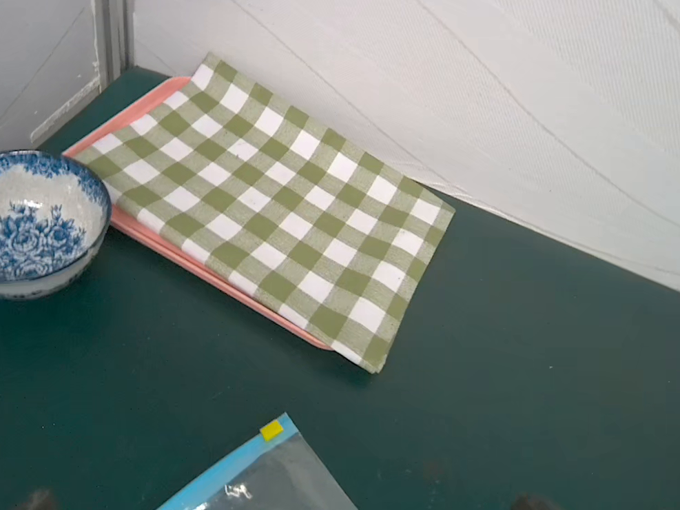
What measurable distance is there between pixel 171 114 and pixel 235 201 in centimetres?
12.8

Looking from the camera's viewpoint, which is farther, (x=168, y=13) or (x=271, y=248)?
(x=168, y=13)

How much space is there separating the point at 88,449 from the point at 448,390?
0.854 feet

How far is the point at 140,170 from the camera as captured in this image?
1.335 feet

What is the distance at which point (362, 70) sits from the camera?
46.0cm

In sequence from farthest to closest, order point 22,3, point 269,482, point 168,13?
point 168,13, point 22,3, point 269,482

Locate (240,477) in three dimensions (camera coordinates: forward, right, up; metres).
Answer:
(0.282, -0.063, -0.130)

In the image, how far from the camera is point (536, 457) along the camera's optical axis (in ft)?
1.186

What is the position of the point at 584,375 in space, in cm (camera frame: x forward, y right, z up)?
(42.6, 20.6, -9.8)

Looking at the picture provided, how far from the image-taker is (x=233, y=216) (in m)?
0.407

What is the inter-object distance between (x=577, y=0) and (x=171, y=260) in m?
0.376

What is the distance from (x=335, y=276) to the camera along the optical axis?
0.399m

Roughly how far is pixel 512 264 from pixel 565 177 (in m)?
0.100

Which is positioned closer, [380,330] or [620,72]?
[380,330]

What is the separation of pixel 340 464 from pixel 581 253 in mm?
367

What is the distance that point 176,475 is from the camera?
10.77 inches

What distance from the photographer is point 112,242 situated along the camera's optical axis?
0.364m

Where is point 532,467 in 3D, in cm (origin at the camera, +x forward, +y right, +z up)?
(35.5, 13.7, -14.5)

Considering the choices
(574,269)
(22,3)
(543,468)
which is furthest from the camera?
(574,269)

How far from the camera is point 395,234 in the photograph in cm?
45.0

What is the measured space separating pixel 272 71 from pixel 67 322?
0.995 ft

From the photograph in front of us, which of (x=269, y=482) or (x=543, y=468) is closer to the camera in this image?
(x=269, y=482)

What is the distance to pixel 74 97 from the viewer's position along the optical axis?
0.480 m
